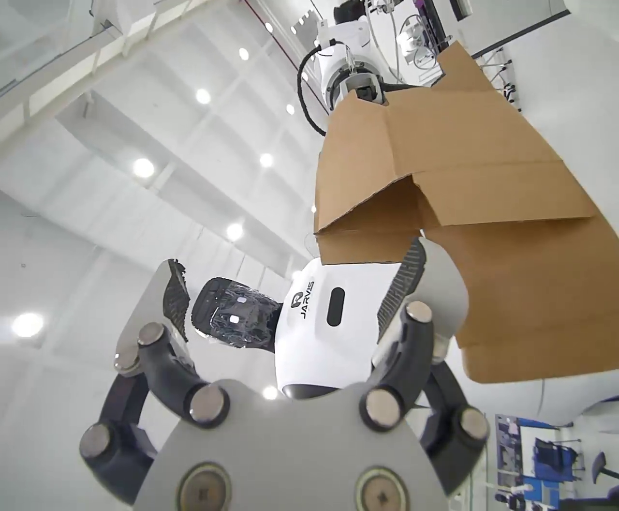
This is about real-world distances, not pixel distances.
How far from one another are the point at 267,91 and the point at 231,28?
176.7 cm

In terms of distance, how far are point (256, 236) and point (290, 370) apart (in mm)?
5070

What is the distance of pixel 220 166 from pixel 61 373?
4866 mm

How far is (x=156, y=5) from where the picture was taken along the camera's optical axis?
390.1 cm

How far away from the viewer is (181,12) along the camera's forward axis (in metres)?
4.555

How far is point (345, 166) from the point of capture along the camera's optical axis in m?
0.163

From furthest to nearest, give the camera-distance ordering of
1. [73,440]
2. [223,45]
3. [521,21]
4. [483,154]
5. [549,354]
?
[223,45] > [73,440] > [521,21] > [483,154] > [549,354]

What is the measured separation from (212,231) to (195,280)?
3.322 ft

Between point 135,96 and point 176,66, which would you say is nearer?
point 135,96

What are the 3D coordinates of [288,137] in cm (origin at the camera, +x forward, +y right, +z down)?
(605.3, -35.8, -293.0)

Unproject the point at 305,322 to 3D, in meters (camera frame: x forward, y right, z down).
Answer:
(0.398, 0.005, 0.125)

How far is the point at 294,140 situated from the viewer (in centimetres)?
611.1

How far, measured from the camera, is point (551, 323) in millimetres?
82

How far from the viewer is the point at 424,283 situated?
3.32 inches

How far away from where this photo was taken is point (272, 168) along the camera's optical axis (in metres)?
5.600

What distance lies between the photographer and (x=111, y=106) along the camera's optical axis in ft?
13.018

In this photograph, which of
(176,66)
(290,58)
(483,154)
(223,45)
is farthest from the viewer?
(290,58)

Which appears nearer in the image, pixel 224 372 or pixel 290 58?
pixel 224 372

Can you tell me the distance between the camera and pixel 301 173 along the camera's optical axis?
6081 millimetres

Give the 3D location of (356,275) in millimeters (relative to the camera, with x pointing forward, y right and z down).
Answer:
(424, 97, 47)

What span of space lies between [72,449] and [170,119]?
6388 millimetres

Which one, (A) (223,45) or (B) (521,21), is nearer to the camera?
(B) (521,21)

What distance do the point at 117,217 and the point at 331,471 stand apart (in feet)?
16.824
